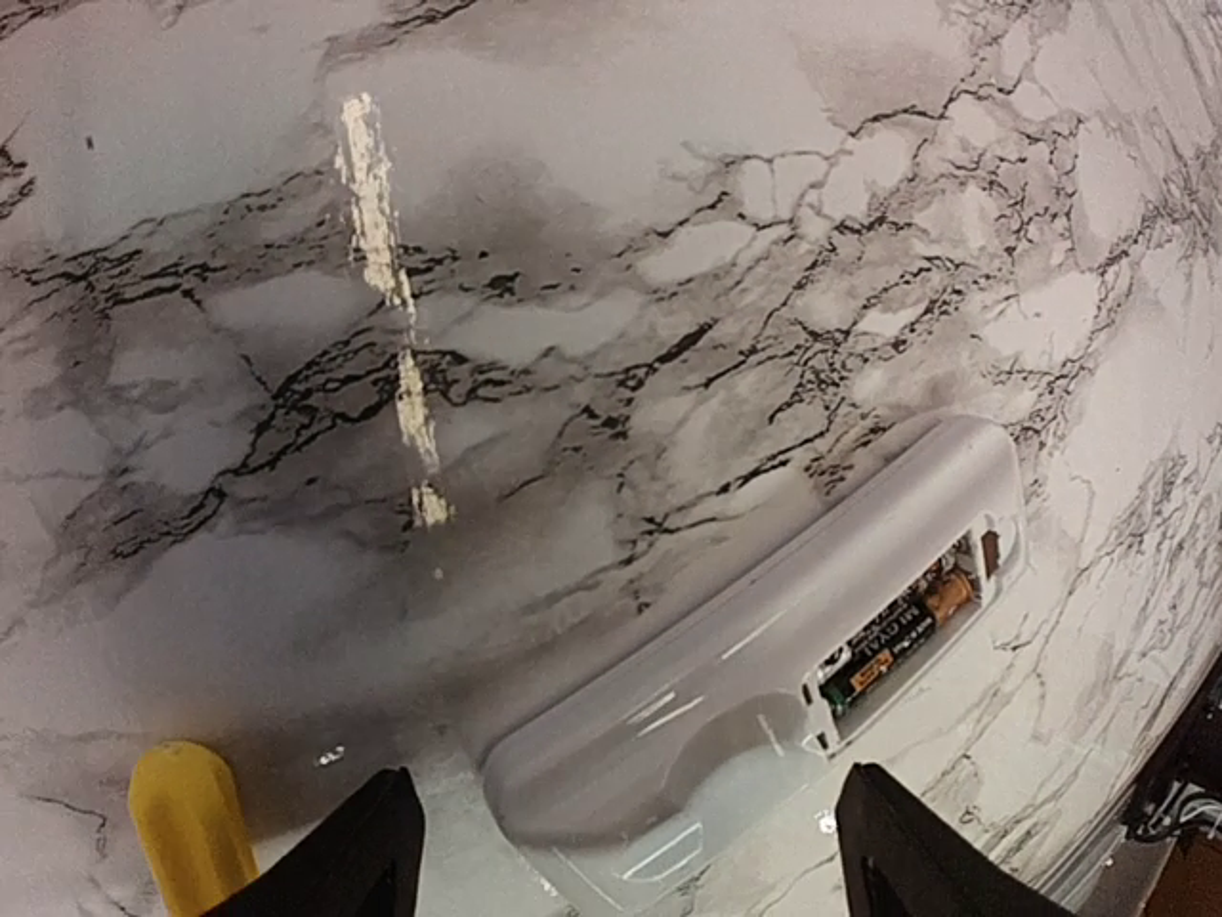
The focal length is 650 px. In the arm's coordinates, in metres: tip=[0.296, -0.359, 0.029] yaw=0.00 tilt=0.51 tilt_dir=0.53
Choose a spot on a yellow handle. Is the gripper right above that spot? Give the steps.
Yellow handle: pixel (184, 807)
Going straight down, the gripper lands at: (626, 803)
Error right in the picture: about -0.069 m
Error up in the picture: about 0.008 m
Picture right, in the arm's axes = (cos(yaw), sin(yaw)) = (cos(0.00), sin(0.00)) = (1.000, 0.000)
Picture up, in the arm's axes = (-sin(yaw), cos(yaw)) = (0.000, 1.000)
Move = error right * picture right + error up * picture up = -0.069 * (1.000, 0.000) + 0.008 * (0.000, 1.000) = (-0.069, 0.008) m
New position = tip + move = (0.296, -0.359) + (-0.069, 0.008) = (0.227, -0.351) m
Distance to move = sqrt((-0.069)^2 + 0.008^2) = 0.069 m
Lined up (within 0.02 m)? 0.069 >= 0.02, so no
